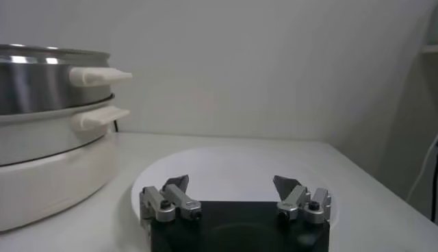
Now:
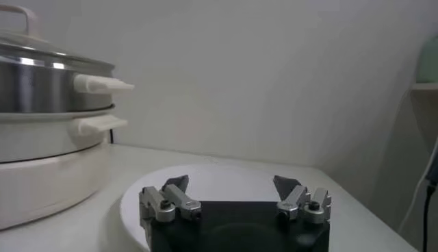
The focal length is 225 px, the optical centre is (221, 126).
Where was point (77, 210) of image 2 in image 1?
[90, 202]
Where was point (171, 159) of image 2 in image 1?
[177, 144]
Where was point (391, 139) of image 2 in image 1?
[399, 107]
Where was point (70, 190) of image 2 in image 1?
[81, 184]
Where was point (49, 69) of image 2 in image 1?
[43, 65]
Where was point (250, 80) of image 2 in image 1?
[250, 57]
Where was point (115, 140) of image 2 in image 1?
[119, 128]
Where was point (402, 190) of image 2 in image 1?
[410, 157]
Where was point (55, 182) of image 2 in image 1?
[65, 178]
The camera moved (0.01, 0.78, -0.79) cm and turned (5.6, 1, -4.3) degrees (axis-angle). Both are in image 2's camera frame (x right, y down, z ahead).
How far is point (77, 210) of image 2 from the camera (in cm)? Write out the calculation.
In image 1: (90, 202)
Lens distortion: small
Corrected for the turn = (90, 202) rotated by (-5.6, -1, 4.3) degrees = (73, 218)
Shift in y = 218 - 210 = 8 px, too small to triangulate
Depth by eye ≈ 33.3 cm
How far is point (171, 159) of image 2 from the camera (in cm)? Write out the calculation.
In image 1: (177, 144)
Lens distortion: small
Corrected for the turn = (177, 144) rotated by (-5.6, -1, 4.3) degrees = (170, 163)
Shift in y = 163 - 159 = 4 px, too small to triangulate
Depth by eye ≈ 60.2 cm
